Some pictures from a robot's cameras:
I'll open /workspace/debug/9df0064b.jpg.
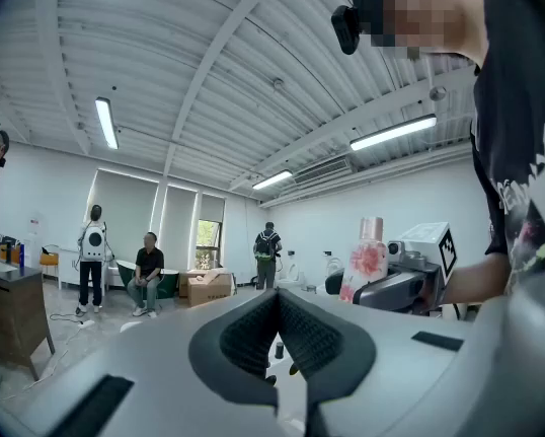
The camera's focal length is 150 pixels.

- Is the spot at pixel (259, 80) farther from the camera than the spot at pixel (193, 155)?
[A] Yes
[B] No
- B
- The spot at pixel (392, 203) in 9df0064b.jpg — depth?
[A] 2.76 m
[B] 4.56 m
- A
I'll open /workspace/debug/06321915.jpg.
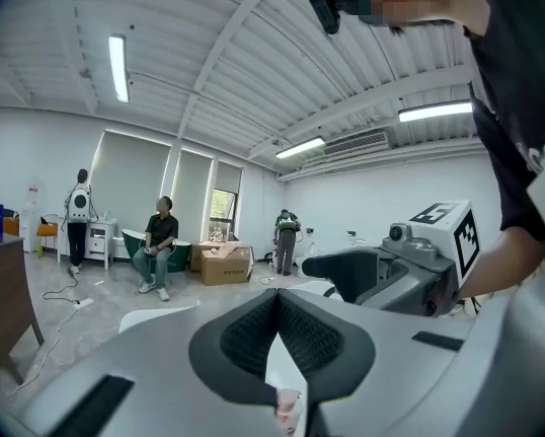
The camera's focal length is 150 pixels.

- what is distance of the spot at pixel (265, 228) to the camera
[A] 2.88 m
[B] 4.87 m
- B
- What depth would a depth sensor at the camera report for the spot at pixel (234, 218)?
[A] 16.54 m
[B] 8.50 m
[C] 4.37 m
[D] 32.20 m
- C
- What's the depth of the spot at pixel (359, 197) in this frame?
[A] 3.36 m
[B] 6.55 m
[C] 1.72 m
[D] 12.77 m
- A
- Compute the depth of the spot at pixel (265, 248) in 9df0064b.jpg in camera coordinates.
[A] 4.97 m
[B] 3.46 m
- B
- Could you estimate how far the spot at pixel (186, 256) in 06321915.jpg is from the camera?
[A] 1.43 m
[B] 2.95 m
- B
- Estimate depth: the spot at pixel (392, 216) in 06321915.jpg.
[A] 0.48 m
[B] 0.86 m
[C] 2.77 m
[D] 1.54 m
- C
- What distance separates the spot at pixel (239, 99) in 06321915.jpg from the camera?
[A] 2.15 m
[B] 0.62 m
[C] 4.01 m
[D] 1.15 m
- A
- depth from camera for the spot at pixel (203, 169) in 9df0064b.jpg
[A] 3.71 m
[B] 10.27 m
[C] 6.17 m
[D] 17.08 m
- A
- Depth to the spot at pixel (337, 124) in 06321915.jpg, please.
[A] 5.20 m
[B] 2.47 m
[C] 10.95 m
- B
